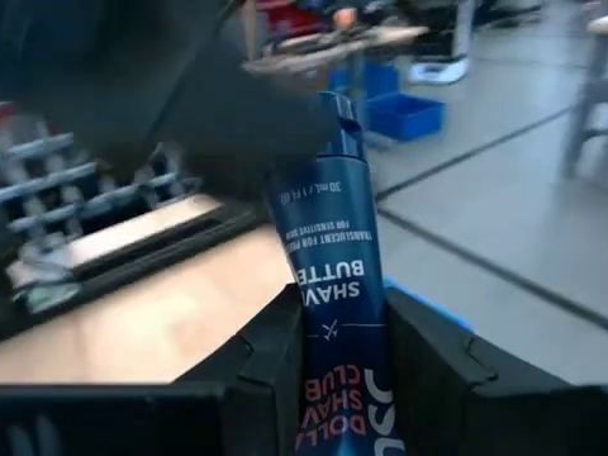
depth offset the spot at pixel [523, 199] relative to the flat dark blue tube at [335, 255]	7.0 ft.
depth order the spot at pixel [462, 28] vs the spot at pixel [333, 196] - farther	The spot at pixel [462, 28].
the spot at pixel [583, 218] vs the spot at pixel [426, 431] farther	The spot at pixel [583, 218].
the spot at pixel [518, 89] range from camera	12.8 ft.
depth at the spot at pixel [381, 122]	10.6 ft.
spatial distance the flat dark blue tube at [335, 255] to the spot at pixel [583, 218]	7.8 ft.
